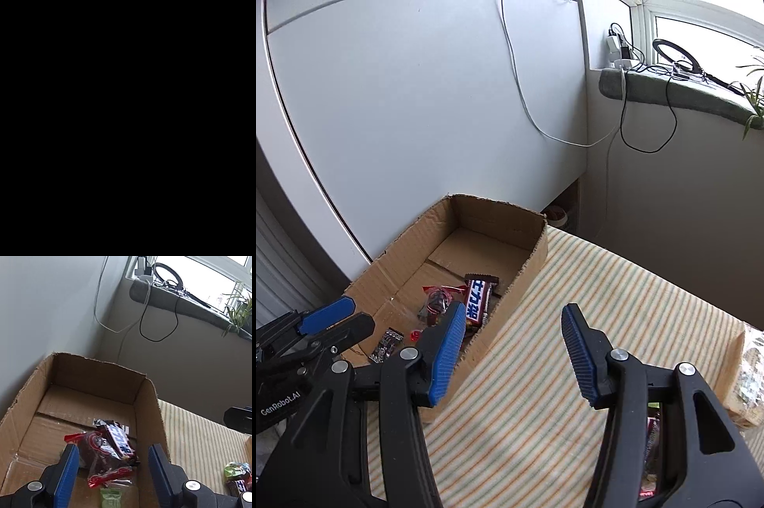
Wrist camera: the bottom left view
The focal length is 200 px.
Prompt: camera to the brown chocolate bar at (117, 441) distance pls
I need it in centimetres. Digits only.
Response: 23.8

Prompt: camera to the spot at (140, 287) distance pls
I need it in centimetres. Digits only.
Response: 64.1

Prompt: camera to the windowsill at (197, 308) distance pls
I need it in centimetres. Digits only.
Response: 64.7

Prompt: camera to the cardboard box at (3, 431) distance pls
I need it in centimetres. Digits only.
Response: 15.6

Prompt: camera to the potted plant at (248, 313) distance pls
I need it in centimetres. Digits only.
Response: 60.6

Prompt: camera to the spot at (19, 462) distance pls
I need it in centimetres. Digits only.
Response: 18.5

